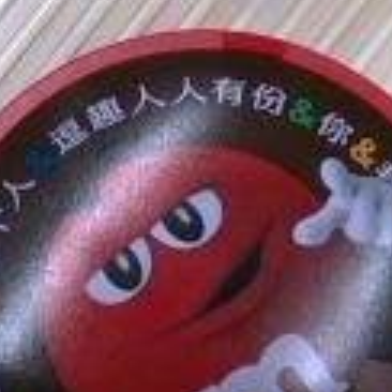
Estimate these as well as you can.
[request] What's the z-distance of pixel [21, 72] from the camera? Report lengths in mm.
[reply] 180 millimeters or so.
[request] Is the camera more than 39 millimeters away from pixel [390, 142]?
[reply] Yes.
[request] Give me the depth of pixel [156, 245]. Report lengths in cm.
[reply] The camera is 7 centimeters from pixel [156, 245].
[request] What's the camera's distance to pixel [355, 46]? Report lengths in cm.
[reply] About 19 centimeters from the camera.
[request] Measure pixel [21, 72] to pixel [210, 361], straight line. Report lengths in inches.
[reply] About 5 inches.
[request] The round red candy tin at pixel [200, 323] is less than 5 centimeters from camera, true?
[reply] No.
